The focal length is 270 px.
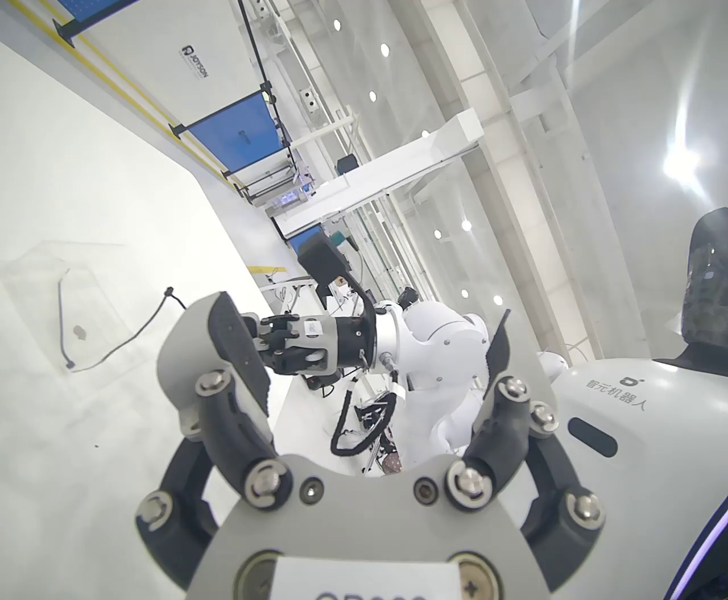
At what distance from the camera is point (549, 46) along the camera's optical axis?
9.135ft

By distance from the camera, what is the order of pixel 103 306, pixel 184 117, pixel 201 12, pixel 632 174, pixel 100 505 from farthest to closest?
pixel 632 174 > pixel 184 117 > pixel 201 12 > pixel 103 306 > pixel 100 505

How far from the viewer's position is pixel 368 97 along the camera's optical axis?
488.9 cm

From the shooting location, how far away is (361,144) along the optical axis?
511.0 cm

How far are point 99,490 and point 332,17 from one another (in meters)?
6.603

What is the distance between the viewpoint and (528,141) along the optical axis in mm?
3594

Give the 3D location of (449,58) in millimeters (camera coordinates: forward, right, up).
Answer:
(3476, 1069, 3256)

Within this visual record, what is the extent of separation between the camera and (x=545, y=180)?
368.2 cm

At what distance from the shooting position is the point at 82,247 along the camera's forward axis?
26.6 cm

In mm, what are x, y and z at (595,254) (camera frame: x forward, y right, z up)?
(3572, 3085, 628)

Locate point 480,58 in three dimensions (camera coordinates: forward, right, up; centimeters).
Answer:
(349.8, 151.0, 330.2)

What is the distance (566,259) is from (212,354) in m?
4.900

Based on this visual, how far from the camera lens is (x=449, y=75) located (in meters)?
3.775

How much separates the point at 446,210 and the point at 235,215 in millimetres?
3705

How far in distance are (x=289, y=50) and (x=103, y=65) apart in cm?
382.6

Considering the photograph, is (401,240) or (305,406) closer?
(305,406)

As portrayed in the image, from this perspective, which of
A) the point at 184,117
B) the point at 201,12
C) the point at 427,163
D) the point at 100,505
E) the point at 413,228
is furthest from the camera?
the point at 413,228

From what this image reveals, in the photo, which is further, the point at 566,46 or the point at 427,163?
the point at 427,163

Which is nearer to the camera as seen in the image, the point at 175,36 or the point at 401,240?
the point at 175,36

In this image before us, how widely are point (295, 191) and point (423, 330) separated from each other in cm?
503.8

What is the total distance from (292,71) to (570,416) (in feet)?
19.817

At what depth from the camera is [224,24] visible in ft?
6.068

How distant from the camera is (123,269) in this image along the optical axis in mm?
309
